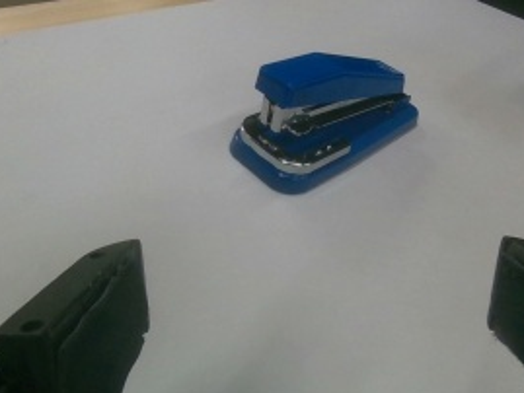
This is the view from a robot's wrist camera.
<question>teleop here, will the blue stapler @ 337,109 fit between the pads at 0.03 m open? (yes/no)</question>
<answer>No.</answer>
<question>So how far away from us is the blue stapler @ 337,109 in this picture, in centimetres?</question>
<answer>24.4 cm, roughly.</answer>
